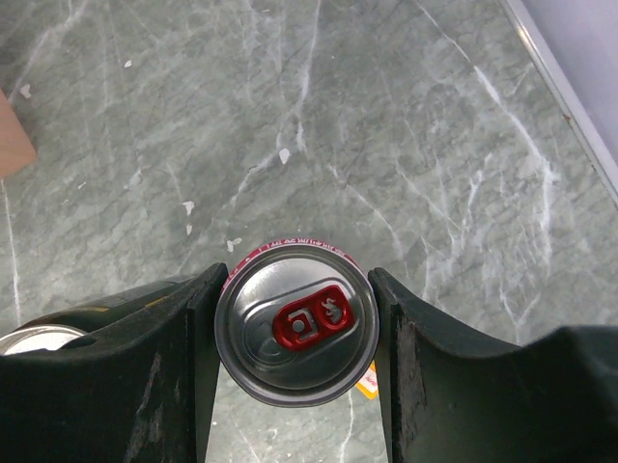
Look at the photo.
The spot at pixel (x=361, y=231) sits 10.7 in from the camera.
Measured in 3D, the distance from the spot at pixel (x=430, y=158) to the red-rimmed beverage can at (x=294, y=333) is 7.8 in.
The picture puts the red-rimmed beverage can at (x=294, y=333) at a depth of 4.7 in.
